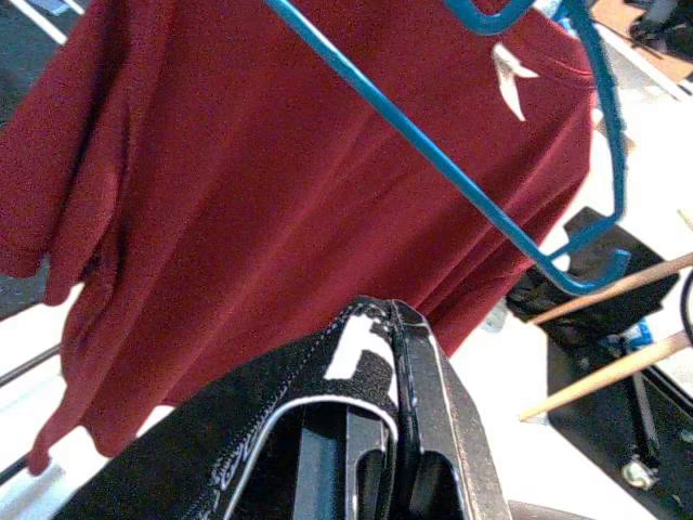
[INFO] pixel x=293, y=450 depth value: 6 cm
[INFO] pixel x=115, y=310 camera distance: 39 cm
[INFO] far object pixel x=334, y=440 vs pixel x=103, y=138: Pixel x=103, y=138
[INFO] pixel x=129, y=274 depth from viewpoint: 37 cm
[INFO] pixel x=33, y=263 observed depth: 34 cm
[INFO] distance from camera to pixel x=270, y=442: 6 cm
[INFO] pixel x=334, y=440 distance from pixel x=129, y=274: 36 cm
